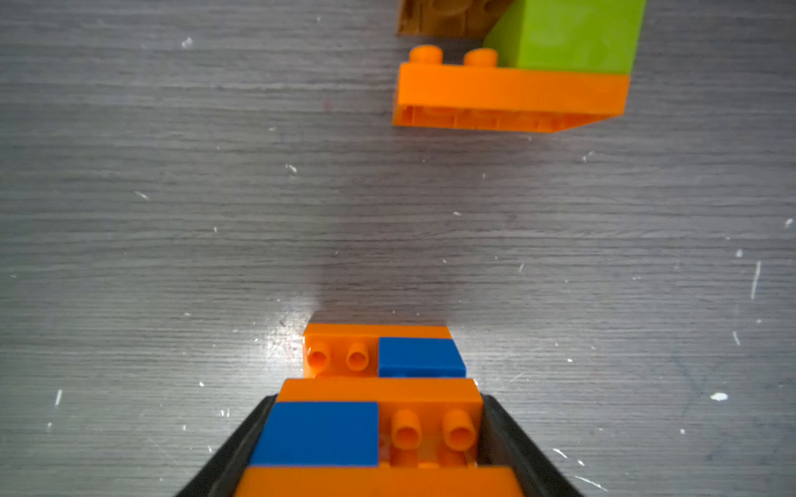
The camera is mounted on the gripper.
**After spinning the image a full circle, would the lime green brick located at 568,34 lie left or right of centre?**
Right.

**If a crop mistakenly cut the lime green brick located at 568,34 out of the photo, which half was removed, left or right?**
Right.

